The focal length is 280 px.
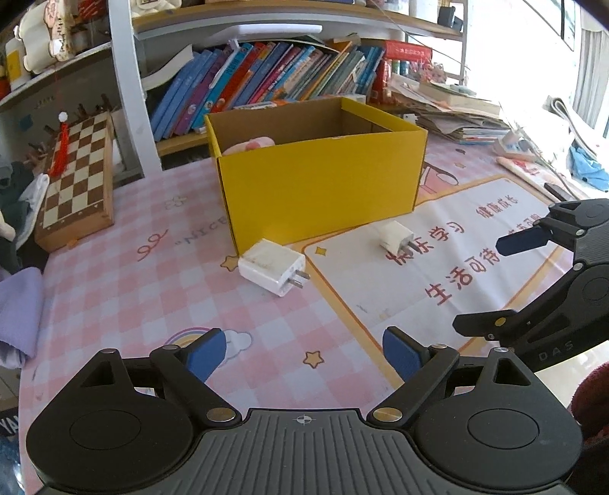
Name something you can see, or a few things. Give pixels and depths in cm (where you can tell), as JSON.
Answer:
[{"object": "large white charger", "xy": [272, 271], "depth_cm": 25.7}, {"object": "yellow cardboard box", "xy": [320, 190], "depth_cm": 29.1}, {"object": "small white charger", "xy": [394, 236], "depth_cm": 29.7}, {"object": "pink plush", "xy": [249, 147]}, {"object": "chessboard", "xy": [76, 179], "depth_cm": 34.6}]

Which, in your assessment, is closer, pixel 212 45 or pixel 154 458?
pixel 154 458

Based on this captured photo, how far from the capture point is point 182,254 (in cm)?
31.7

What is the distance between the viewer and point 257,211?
280 mm

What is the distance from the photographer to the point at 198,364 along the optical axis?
10.4 cm

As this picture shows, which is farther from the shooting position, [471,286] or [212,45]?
[212,45]

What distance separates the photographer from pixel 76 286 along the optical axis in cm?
27.9

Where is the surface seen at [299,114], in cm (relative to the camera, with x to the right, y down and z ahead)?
(-1.1, -24.6, 42.7)

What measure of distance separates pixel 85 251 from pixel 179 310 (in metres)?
0.228

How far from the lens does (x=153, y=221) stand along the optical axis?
37.5 centimetres

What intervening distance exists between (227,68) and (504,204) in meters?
0.627

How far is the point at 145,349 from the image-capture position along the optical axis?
0.733 ft

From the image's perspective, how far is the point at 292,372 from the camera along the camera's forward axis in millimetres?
212

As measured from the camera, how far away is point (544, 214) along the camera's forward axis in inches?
14.99

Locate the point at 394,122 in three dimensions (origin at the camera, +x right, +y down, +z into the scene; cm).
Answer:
(11.9, -18.8, 33.4)

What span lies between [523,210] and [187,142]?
666 millimetres

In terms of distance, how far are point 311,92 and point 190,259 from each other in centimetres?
55.6

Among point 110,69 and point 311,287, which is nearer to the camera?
point 311,287
